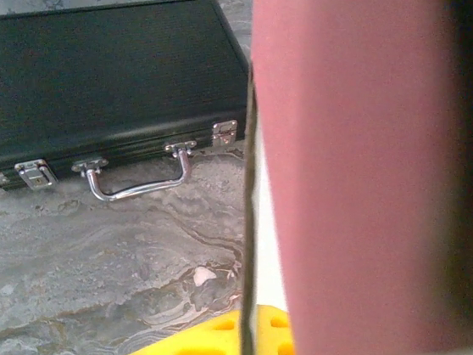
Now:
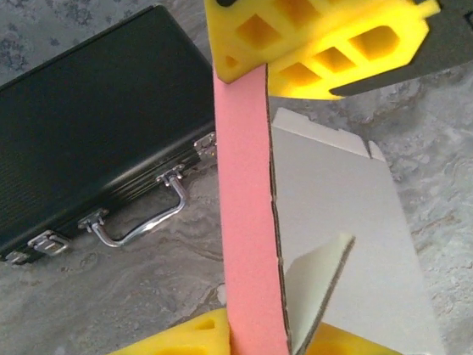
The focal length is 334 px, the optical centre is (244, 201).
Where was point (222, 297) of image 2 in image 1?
[198, 279]
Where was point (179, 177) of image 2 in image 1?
[188, 152]
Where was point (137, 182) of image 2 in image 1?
[147, 143]
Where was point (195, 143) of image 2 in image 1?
[215, 125]
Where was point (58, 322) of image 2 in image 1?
[14, 259]
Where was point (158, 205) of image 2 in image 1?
[156, 174]
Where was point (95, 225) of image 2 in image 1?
[90, 172]
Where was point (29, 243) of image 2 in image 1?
[16, 166]
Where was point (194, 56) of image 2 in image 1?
[235, 50]
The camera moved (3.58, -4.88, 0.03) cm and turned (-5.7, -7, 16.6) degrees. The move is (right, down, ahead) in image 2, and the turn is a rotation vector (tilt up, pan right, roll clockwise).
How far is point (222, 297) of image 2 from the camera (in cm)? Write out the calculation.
In image 1: (198, 279)
Lens distortion: small
With the camera's turn undone = (198, 279) rotated by (5.7, 7, -16.6) degrees = (258, 249)
Disparity in y = 249 - 297 = -48 px
Pixels from centre = 249 - 201 = 48 px
Depth = (focal length * move down - pixels from centre * move ahead) / disparity = (334 * (-4.88) - 48 * 0.03) / (-48) = (-1629.92 - 1.44) / (-48) = -1631.36 / (-48) = 34.0 cm
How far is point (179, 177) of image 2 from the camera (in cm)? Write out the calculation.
In image 1: (188, 152)
Lens distortion: small
With the camera's turn undone = (188, 152) rotated by (5.7, 7, -16.6) degrees = (212, 131)
Disparity in y = 131 - 177 = -46 px
Pixels from centre = 131 - 201 = -70 px
Depth = (focal length * move down - pixels from centre * move ahead) / disparity = (334 * (-4.88) - (-70) * 0.03) / (-46) = (-1629.92 - (-2.1)) / (-46) = -1627.82 / (-46) = 35.4 cm
